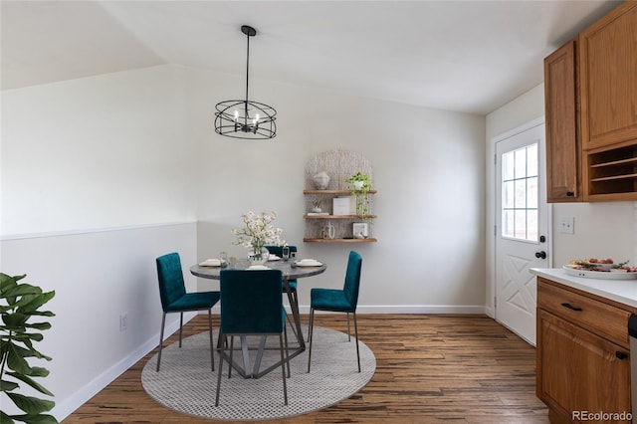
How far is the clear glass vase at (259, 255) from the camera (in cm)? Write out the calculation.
Opposite edges: (247, 255), (269, 255)
Real span ≈ 19.0 cm
Span in pixels = 269 - 247 = 22 px
Focal length ≈ 350 px
Distance from the camera = focal length × real span / span in pixels = 350 × 19.0 / 22 = 302.3 cm
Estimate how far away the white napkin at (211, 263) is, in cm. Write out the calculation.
Opposite edges: (198, 264), (221, 264)
Real span ≈ 19.5 cm
Span in pixels = 221 - 198 = 23 px
Distance from the camera = focal length × real span / span in pixels = 350 × 19.5 / 23 = 296.7 cm
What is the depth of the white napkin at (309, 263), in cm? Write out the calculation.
Opposite edges: (295, 262), (322, 262)
Real span ≈ 22.5 cm
Span in pixels = 322 - 295 = 27 px
Distance from the camera = focal length × real span / span in pixels = 350 × 22.5 / 27 = 291.7 cm
